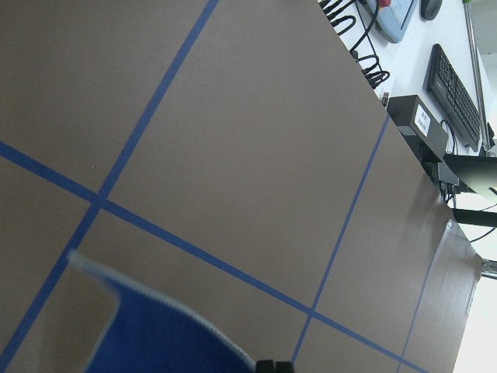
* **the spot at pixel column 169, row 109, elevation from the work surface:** 0.0 cm.
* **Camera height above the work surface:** 35.3 cm.
